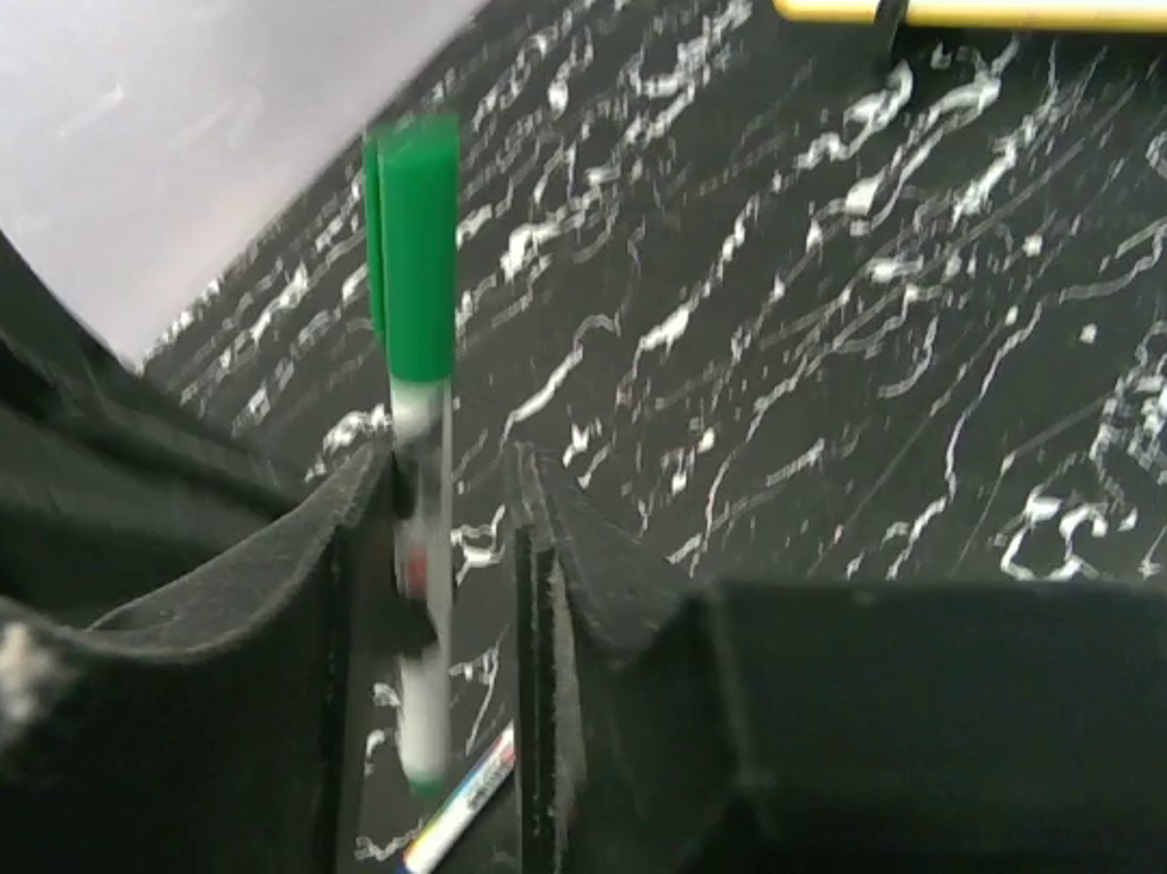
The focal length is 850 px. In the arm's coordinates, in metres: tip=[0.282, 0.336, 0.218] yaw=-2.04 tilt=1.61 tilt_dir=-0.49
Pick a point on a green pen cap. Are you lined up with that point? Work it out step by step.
Green pen cap: at (413, 160)
Where the gripper would land, going straight down: (451, 459)
Offset right in the picture ≈ 0.021 m (as if seen from straight overhead; perspective puts the point's pixel left of the landing spot)
Offset up in the picture ≈ 0.013 m
Picture right, in the arm's axes = (cos(yaw), sin(yaw)) = (cos(-2.04), sin(-2.04)) = (-0.452, -0.892)
Picture up, in the arm's axes = (-sin(yaw), cos(yaw)) = (0.892, -0.452)
Move = offset right · picture right + offset up · picture up = 0.021 · (-0.452, -0.892) + 0.013 · (0.892, -0.452) = (0.002, -0.025) m
Target = tip + move = (0.282, 0.336) + (0.002, -0.025) = (0.284, 0.311) m
Distance to move = √(0.002² + (-0.025)²) = 0.025 m
Lined up (within 0.02 m)? 0.025 ≥ 0.02, so no
